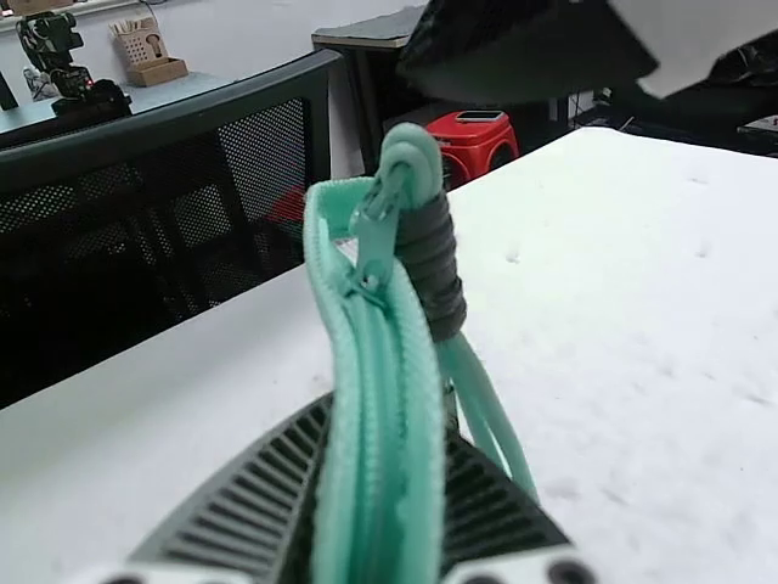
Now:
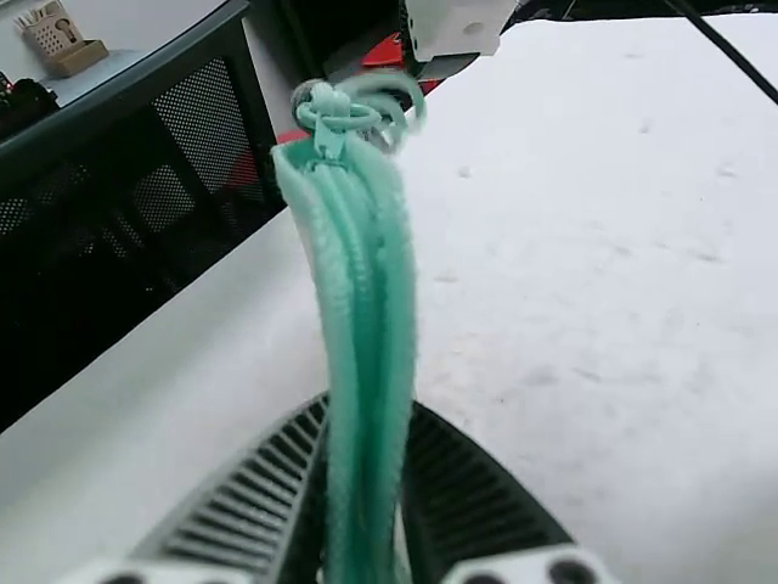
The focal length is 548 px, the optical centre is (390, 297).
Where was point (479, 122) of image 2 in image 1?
[531, 211]
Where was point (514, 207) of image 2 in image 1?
[556, 302]
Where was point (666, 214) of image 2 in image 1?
[716, 344]
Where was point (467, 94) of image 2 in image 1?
[522, 182]
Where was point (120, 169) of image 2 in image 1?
[173, 179]
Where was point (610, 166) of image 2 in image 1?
[662, 282]
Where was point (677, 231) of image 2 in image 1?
[726, 365]
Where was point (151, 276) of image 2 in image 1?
[173, 289]
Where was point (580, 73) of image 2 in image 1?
[640, 186]
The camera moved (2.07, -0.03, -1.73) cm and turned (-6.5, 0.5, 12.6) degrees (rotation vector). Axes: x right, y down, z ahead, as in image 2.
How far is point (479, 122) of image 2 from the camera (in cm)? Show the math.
Same point in image 1: (531, 211)
Lens distortion: small
Corrected for the turn = (531, 211) rotated by (6.5, -0.5, -12.6) degrees = (500, 117)
Disparity in x = 500 − 479 = 21 px
Pixels from centre = 500 − 390 = 110 px
Depth = (focal length × move right − pixels from centre × move ahead) / disparity = (548 × 2.07 − 110 × (-1.73)) / 21 = (1134.36 − (-190.3)) / 21 = 1324.66 / 21 = 63.1 cm
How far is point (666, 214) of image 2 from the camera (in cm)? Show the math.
Same point in image 1: (716, 344)
Lens distortion: small
Corrected for the turn = (716, 344) rotated by (6.5, -0.5, -12.6) degrees = (706, 211)
Disparity in x = 706 − 666 = 40 px
Pixels from centre = 706 − 390 = 316 px
Depth = (focal length × move right − pixels from centre × move ahead) / disparity = (548 × 2.07 − 316 × (-1.73)) / 40 = (1134.36 − (-546.68)) / 40 = 1681.04 / 40 = 42.0 cm
